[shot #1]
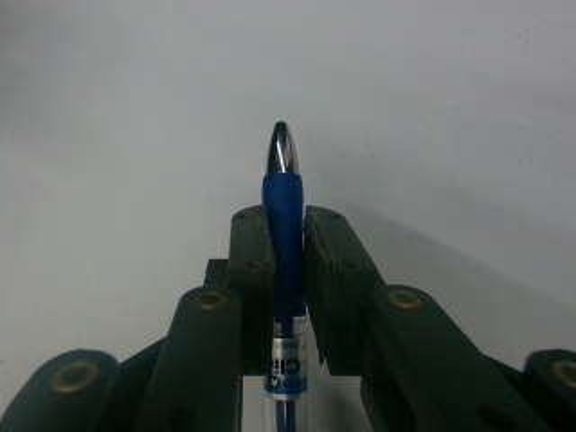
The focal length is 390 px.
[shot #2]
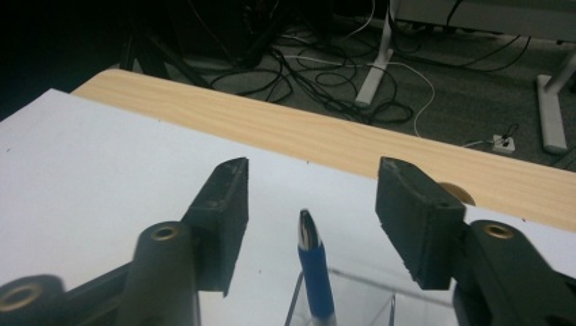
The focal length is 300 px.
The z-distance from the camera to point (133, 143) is 35.1 centimeters.
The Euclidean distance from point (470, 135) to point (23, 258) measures 140.4 centimeters.
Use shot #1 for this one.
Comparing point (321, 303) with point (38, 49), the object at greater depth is point (38, 49).
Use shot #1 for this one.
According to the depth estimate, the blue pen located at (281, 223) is 9.7 centimeters from the camera.
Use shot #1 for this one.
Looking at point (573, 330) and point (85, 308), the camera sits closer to point (573, 330).
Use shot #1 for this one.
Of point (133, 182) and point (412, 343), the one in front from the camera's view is point (412, 343).
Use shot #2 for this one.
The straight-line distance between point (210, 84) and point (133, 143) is 126.4 centimeters.
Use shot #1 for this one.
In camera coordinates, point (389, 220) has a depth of 13.5 centimeters.
